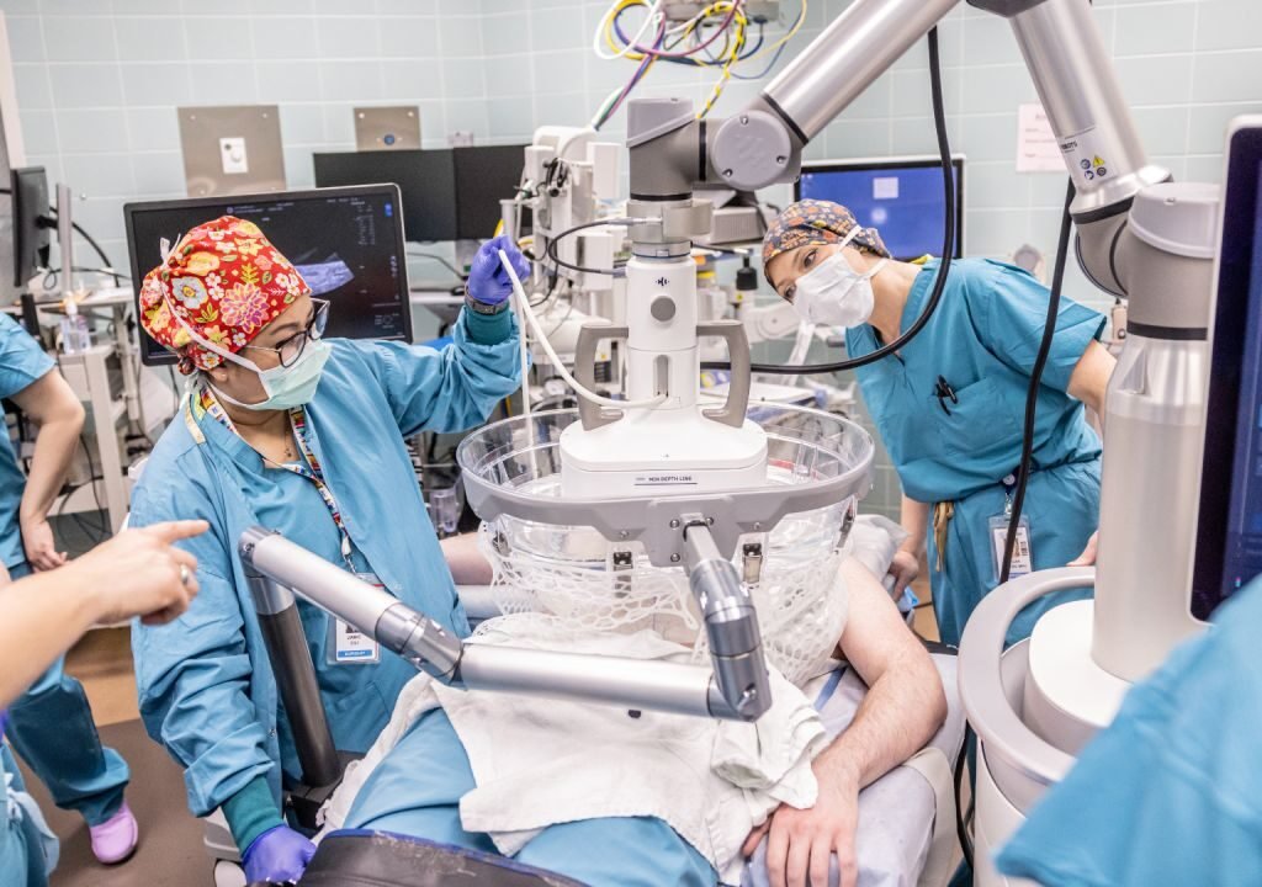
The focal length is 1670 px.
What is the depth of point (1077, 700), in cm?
155.5
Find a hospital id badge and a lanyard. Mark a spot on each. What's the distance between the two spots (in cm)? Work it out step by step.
Hospital id badge: pixel (353, 637), depth ≈ 238.5 cm
Lanyard: pixel (298, 468), depth ≈ 246.9 cm
Gap in the image plane ≈ 25.9 cm
Depth gap = 246.9 - 238.5 = 8.4 cm
Straight-line distance = sqrt(gap in the image plane^2 + depth gap^2) = sqrt(25.9^2 + 8.4^2) = 27.2 cm
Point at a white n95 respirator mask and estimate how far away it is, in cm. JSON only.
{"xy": [836, 292], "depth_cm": 281.5}
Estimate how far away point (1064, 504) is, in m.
2.770
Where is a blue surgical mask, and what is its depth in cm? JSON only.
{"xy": [275, 377], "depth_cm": 243.8}
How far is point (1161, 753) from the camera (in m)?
1.282
